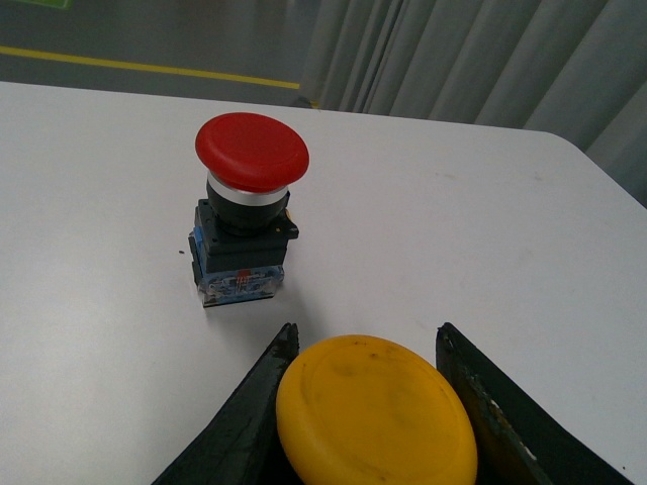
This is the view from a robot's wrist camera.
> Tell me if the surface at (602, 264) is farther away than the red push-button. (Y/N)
Y
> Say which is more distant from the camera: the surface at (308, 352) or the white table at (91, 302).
the white table at (91, 302)
